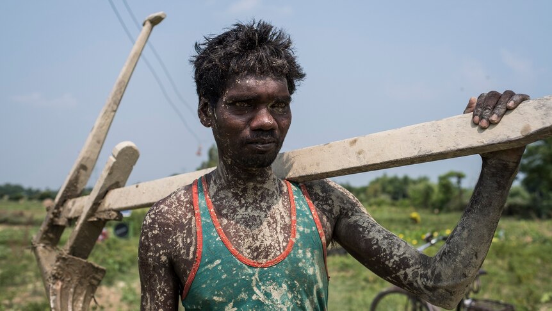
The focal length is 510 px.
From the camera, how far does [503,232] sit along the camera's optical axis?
16.2 m

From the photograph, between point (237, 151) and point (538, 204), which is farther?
point (538, 204)

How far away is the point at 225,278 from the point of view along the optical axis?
1.72 meters

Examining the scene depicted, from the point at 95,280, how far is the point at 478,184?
2419mm

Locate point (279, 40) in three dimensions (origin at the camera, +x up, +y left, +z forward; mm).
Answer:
(424, -13, 1891)

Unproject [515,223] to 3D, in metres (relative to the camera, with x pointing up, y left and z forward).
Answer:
(-2.90, -10.20, 21.80)

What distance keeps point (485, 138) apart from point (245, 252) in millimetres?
864

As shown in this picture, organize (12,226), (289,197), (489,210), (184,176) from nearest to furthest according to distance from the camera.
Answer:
(489,210), (289,197), (184,176), (12,226)

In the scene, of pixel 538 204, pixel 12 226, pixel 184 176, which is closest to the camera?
pixel 184 176

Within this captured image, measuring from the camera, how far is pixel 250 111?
1762 millimetres

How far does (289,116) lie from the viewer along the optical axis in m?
1.81

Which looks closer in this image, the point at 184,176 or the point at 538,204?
the point at 184,176

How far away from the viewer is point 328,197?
1974mm

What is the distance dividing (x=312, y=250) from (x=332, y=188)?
30 centimetres

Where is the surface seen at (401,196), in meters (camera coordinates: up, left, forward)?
(-4.26, -13.02, 53.12)

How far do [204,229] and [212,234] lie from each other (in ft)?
0.12

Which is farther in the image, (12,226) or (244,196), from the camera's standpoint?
(12,226)

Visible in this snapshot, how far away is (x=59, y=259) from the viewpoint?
9.95ft

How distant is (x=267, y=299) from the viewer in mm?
1716

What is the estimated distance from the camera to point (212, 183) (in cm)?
197

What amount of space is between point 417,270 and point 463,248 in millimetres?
179

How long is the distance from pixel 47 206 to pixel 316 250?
8.16 ft

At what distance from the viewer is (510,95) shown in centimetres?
151
